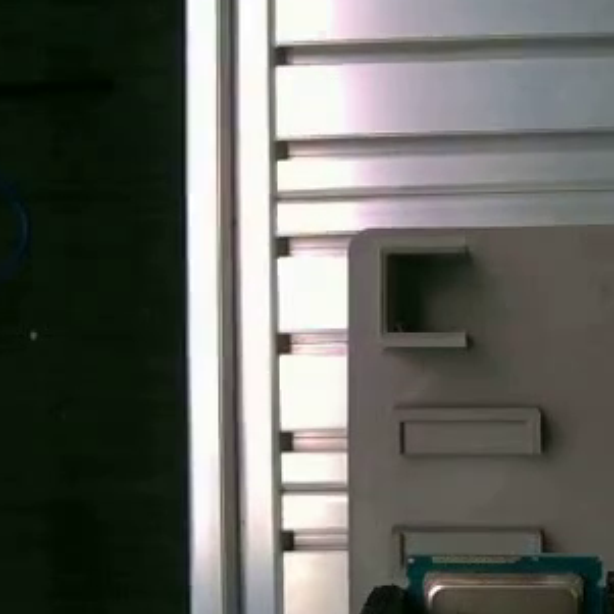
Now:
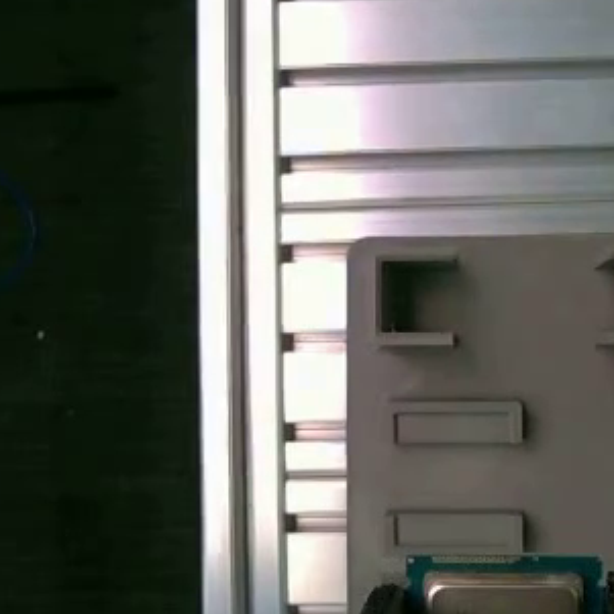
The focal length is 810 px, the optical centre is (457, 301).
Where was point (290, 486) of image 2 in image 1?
[286, 500]
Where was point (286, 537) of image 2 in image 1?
[282, 556]
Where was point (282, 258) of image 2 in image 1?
[278, 251]
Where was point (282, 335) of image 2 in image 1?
[278, 336]
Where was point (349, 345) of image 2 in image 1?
[351, 346]
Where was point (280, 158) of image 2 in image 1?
[276, 142]
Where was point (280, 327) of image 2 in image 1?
[275, 327]
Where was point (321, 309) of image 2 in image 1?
[320, 307]
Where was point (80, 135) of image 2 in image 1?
[74, 131]
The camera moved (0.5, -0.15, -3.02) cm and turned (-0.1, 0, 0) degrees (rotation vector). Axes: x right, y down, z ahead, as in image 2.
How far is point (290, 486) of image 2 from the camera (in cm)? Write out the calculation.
Match in image 1: (286, 500)
Lens distortion: small
With the camera's turn undone = (286, 500) rotated by (0.1, 0, 0) degrees = (286, 499)
Parallax in y = 499 - 486 = 13 px
Pixels from centre = 499 - 301 = 198 px
Depth = (focal length * move down - pixels from centre * move ahead) / parallax = (810 * (-0.15) - 198 * (-3.02)) / 13 = (-121.5 - (-597.96)) / 13 = 476.46 / 13 = 36.7 cm
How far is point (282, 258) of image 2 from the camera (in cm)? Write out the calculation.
Match in image 1: (278, 251)
Lens distortion: small
With the camera's turn undone = (278, 251) rotated by (0.1, 0, 0) degrees = (278, 250)
Parallax in y = 250 - 258 = -8 px, too small to triangulate
Depth ~ 36.5 cm
